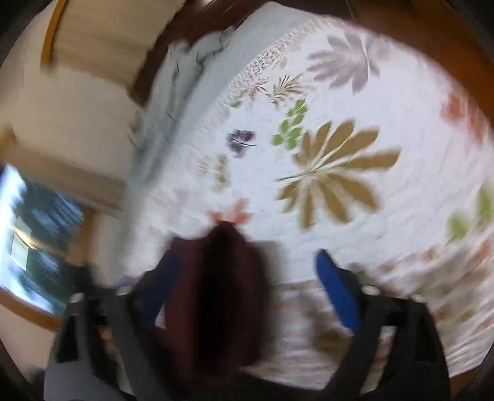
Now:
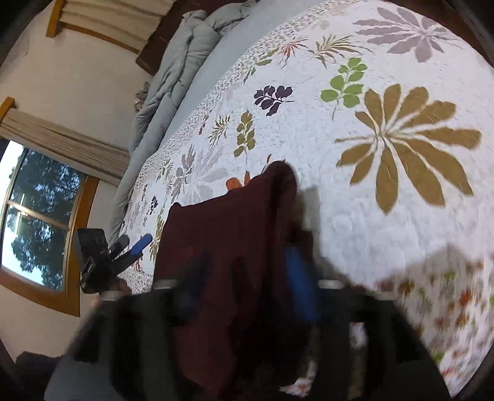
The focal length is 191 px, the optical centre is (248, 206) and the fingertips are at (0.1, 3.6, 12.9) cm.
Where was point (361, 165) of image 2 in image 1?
[291, 198]
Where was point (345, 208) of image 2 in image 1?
[279, 230]
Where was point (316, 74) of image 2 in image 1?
[271, 118]
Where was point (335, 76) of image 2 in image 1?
[283, 121]
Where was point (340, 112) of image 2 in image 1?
[282, 155]
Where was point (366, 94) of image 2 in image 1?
[303, 135]
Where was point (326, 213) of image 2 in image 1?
[267, 235]
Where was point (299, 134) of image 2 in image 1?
[255, 175]
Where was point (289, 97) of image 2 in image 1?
[251, 141]
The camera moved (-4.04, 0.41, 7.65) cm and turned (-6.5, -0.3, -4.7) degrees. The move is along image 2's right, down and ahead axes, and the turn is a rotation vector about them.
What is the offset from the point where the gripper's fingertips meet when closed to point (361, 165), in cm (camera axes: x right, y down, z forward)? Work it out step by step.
In image 1: (291, 198)
Lens distortion: too large to triangulate
Depth: about 13.6 cm
Right of the camera: about 9.4 cm
Down from the camera: about -3.5 cm
Offset = (right, down, depth) - fingertips = (9.4, -3.5, 13.6) - (0.1, 3.6, 12.9) = (9.3, -7.1, 0.7) cm
Between the fingers? no
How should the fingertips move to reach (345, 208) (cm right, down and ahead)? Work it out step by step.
In image 1: (279, 230)
Lens distortion: too large to triangulate
Depth: about 14.0 cm
Right of the camera: about 7.9 cm
Down from the camera: about 0.1 cm
Offset = (right, down, depth) - fingertips = (7.9, 0.1, 14.0) - (0.1, 3.6, 12.9) = (7.8, -3.5, 1.1) cm
Between the fingers? no
